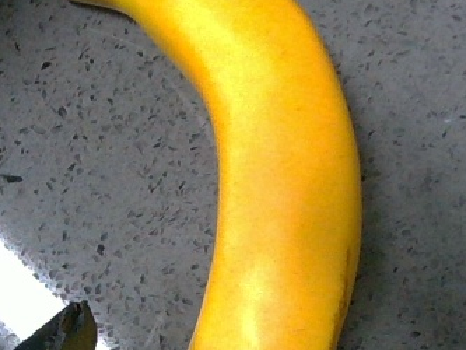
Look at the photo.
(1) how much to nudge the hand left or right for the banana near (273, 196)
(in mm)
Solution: left: 4 millimetres
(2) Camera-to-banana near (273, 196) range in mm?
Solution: 132 millimetres
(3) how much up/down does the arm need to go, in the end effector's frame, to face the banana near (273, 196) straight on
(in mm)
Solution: up: 2 millimetres
